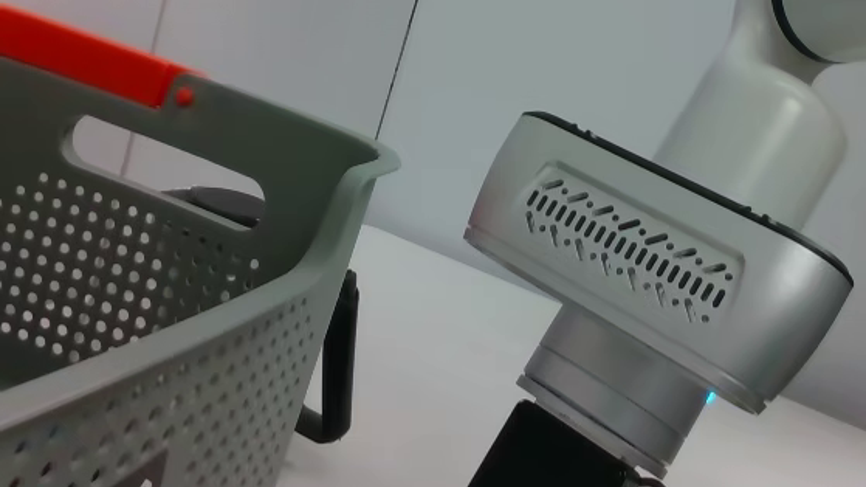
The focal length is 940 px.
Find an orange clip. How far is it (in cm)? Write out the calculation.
Position in the image: (95, 61)
Endpoints: (81, 82), (97, 35)
Size in the image = √((97 - 81)² + (82 - 35)²) = 50 px
Physical size ≈ 2.4 cm
Distance from the camera = focal length · physical size / size in the image = 940 · 2.4 / 50 = 45.1 cm
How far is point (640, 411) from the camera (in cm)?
33.9
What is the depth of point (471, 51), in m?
0.962
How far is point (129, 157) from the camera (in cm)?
66.7
